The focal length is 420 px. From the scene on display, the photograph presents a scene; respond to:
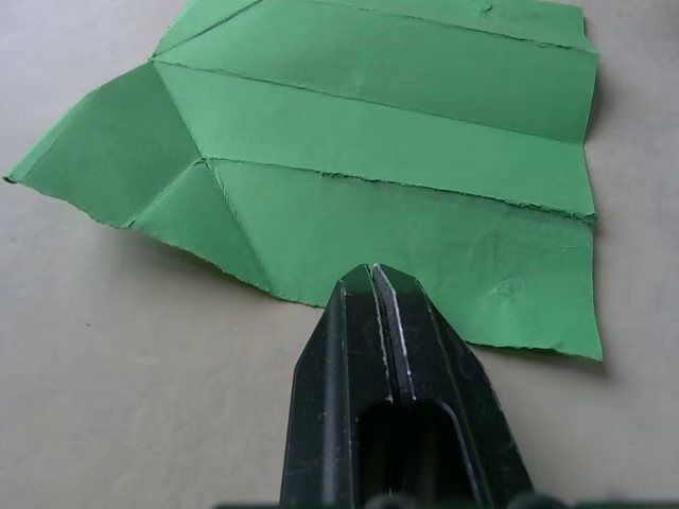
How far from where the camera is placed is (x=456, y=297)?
103mm

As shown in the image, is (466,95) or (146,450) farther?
(466,95)

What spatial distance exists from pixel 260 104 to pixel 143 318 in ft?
0.24

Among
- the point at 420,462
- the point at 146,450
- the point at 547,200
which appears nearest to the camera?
the point at 420,462

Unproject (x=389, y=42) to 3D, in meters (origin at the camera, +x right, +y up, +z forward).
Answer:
(0.017, 0.072, 0.142)

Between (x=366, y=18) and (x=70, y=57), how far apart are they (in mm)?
108

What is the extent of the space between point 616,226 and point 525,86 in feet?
0.18

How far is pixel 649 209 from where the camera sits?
11.8 cm

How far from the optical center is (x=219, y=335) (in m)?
0.10

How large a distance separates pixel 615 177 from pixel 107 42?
7.14 inches

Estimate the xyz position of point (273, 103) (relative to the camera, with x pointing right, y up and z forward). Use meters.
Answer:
(-0.021, 0.047, 0.132)

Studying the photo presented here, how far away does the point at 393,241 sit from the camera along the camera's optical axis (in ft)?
0.36

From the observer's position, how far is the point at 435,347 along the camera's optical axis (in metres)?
0.07

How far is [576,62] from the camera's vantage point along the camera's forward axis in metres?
0.14

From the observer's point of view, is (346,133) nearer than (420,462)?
No

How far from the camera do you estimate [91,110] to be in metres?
0.11

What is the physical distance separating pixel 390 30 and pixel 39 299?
135mm

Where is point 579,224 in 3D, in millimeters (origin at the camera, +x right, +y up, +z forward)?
(67, 8, 115)

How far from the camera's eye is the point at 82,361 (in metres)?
0.09

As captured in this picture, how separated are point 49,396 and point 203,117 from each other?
0.09 metres

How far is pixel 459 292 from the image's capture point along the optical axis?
0.10 meters

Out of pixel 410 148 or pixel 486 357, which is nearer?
pixel 486 357

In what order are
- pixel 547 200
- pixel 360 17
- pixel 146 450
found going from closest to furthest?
pixel 146 450 → pixel 547 200 → pixel 360 17
